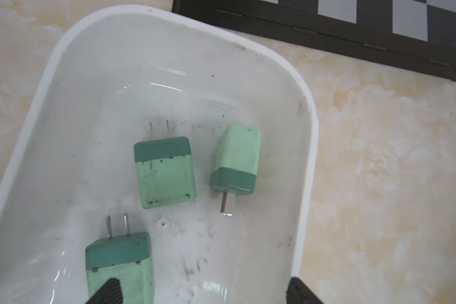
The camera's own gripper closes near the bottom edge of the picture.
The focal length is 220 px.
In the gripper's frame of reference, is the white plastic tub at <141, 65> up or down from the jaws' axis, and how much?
Up 7.7 cm
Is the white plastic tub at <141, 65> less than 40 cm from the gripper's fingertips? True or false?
True
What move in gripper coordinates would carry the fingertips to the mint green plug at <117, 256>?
Left 5.9 cm, down 2.7 cm, forward 4.3 cm
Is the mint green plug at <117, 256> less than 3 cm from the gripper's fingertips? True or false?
False
